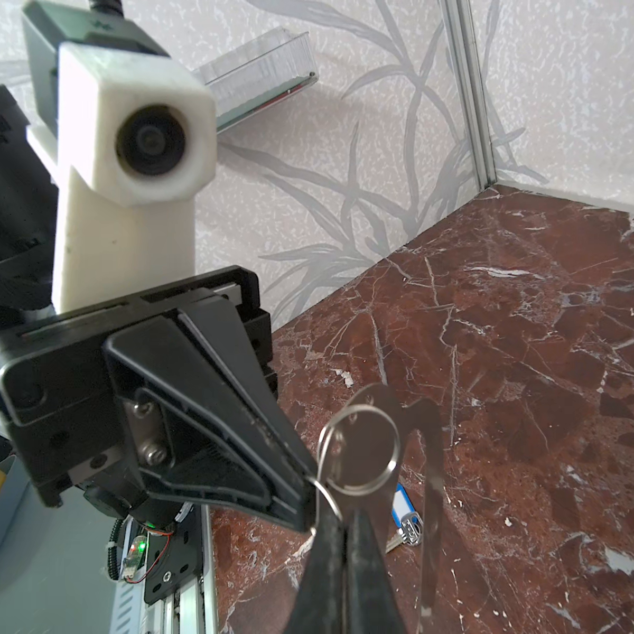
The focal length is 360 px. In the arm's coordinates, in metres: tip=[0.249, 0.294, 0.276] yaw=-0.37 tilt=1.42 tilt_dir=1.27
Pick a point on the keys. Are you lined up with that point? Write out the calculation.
Keys: pixel (403, 515)
Where the gripper would land if it went straight down: below the image
Error right in the image ≈ -0.039 m
Error up in the image ≈ 0.129 m
Image right, in the arm's axes = (cos(yaw), sin(yaw)) = (cos(-0.37), sin(-0.37)) = (0.932, -0.362)
Image up, in the arm's axes = (-sin(yaw), cos(yaw)) = (0.362, 0.932)
Move = error right × image right + error up × image up = -0.039 × (0.932, -0.362) + 0.129 × (0.362, 0.932) = (0.010, 0.134) m
New position = tip + move = (0.249, 0.294) + (0.010, 0.134) = (0.259, 0.428) m
Distance to move = √(0.010² + 0.134²) = 0.134 m
Lined up (within 0.02 m)? 0.134 ≥ 0.02, so no
